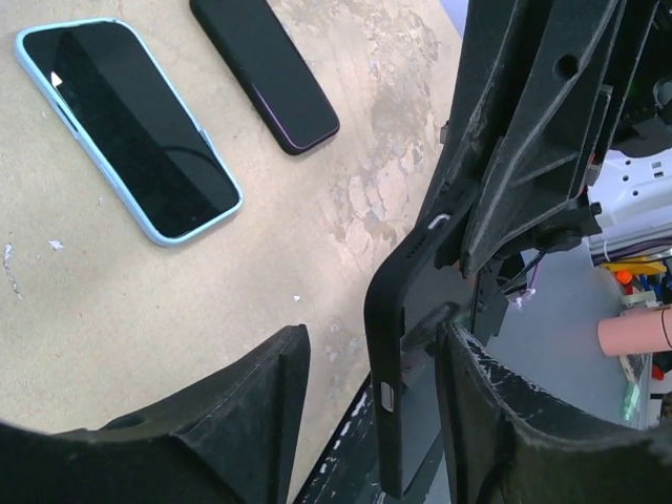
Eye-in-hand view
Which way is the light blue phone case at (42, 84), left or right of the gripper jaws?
left
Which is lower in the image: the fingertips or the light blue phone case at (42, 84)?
the fingertips
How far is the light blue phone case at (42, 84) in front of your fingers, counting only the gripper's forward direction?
approximately 17.2 cm
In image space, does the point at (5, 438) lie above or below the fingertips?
below
